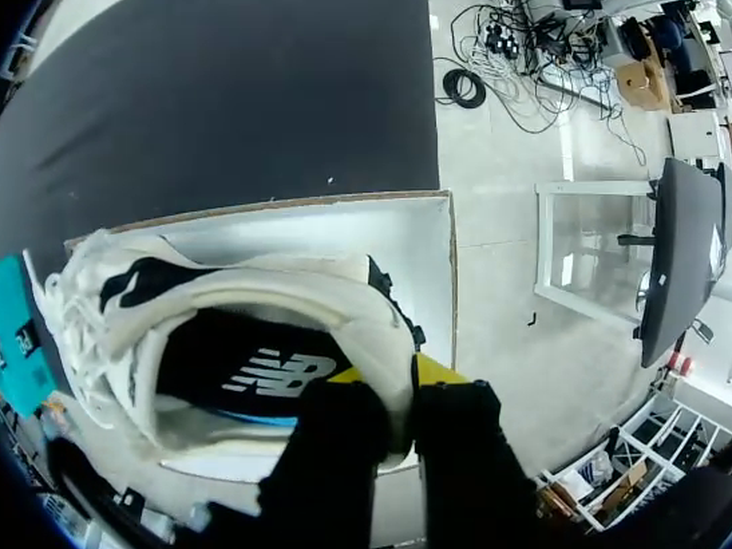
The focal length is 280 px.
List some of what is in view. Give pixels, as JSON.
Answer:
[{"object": "shoe", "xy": [229, 342]}]

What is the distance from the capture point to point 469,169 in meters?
1.071

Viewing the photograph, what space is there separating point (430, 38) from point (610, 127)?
1856 millimetres

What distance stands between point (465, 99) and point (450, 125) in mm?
149

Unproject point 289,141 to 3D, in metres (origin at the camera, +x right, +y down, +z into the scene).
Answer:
(-0.083, -0.136, 0.263)

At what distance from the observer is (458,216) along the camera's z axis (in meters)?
1.114

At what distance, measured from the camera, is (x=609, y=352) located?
1.591 meters

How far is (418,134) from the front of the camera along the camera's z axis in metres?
0.280

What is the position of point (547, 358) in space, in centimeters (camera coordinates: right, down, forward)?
(109.9, 54.1, 142.0)

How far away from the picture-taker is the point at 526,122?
3.441ft

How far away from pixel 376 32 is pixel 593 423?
3291 mm

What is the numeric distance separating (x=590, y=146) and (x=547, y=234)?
2.338 ft

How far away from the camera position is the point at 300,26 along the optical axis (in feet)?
0.743

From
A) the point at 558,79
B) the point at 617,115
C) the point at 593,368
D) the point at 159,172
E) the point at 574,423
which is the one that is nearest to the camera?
the point at 159,172

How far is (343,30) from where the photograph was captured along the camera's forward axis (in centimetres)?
23.5

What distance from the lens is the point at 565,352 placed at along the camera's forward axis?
144.7 centimetres

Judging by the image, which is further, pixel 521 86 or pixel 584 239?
pixel 584 239

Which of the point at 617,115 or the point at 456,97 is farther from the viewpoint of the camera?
the point at 617,115
